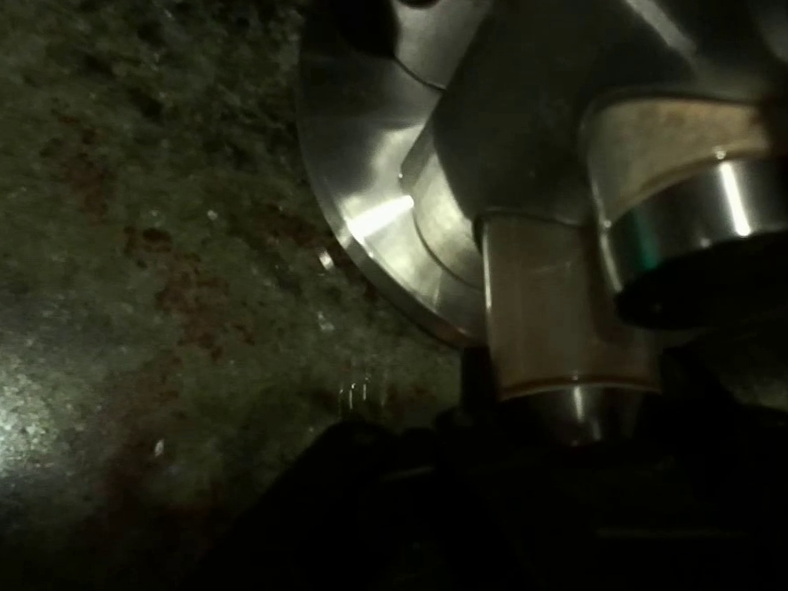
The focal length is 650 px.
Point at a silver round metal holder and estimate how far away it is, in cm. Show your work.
Position in the image: (365, 105)
Endpoints: (352, 46), (421, 325)
Apparent size = √((421 - 352)² + (325 - 46)²) = 287 px
True size ≈ 9.9 cm
Depth = focal length · true size / apparent size = 650 · 9.9 / 287 = 22.4 cm
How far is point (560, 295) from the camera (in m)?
0.153
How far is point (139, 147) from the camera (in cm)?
21.7
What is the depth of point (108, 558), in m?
0.189
